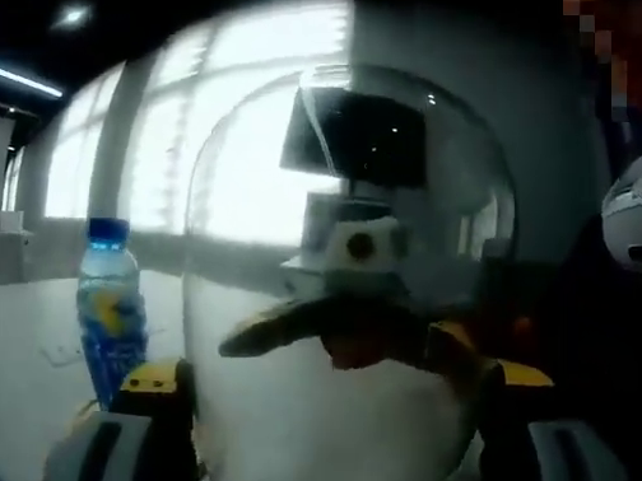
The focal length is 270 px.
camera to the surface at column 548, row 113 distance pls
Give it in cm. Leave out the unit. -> 94.1
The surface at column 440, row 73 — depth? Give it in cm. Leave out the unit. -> 117.7
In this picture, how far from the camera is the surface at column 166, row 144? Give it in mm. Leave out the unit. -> 1649
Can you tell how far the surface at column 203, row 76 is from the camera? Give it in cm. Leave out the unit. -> 163.1
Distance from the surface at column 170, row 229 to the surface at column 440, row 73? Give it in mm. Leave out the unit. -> 1872
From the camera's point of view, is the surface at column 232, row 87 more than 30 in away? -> Yes.
